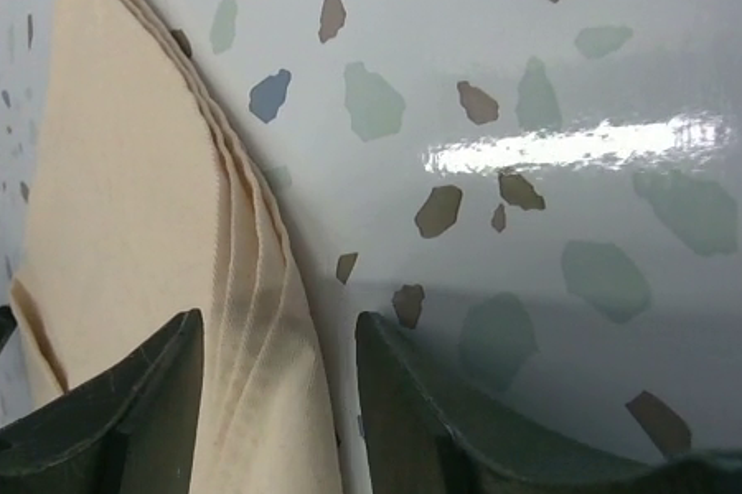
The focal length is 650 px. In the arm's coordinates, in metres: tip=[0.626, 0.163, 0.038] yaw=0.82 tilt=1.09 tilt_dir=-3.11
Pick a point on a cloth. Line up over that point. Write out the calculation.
Cloth: pixel (152, 218)
Where the gripper would land: (341, 312)
Error right in the image ≈ -0.094 m
Error up in the image ≈ 0.012 m
Image right, in the arm's axes = (cos(yaw), sin(yaw)) = (cos(0.82), sin(0.82)) = (0.682, 0.731)
Image up, in the arm's axes = (-sin(yaw), cos(yaw)) = (-0.731, 0.682)
Move = error right · image right + error up · image up = -0.094 · (0.682, 0.731) + 0.012 · (-0.731, 0.682) = (-0.073, -0.061) m
Target = tip + move = (0.626, 0.163) + (-0.073, -0.061) = (0.553, 0.102) m
Length of the move = √((-0.073)² + (-0.061)²) = 0.095 m
Lined up before the move (within 0.02 m)? 0.095 ≥ 0.02, so no
